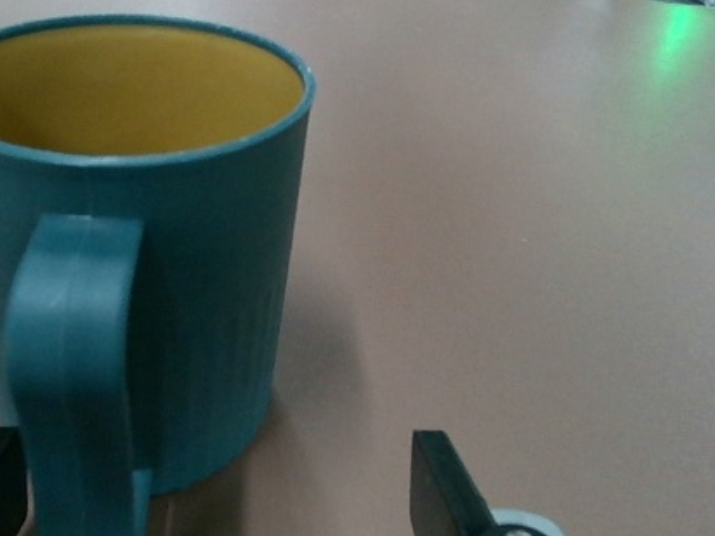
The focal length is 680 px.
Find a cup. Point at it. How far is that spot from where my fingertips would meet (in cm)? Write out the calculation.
Where the fingertips would meet: pixel (219, 442), depth ≈ 16.4 cm
Cup: pixel (111, 202), depth ≈ 11.2 cm
Forward = object depth - fingertip depth = 11.2 - 16.4 = -5.2 cm
Right of the fingertips ≈ -1.5 cm
Down from the fingertips ≈ -6.0 cm
Straight-line distance = √(forward² + right² + down²) = √((-5.2)² + (-1.5)² + (-6.0)²) = 8.1 cm
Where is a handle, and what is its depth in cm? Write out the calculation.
Location: (73, 283)
Opposite edges: (12, 399), (127, 395)
Size in pixels = √((127 - 12)² + (399 - 395)²) = 115 px
True size ≈ 1.7 cm
Distance = focal length · true size / size in pixels = 680 · 1.7 / 115 = 10.1 cm
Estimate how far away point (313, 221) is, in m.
0.265
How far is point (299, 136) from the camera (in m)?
0.134
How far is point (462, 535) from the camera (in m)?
0.113
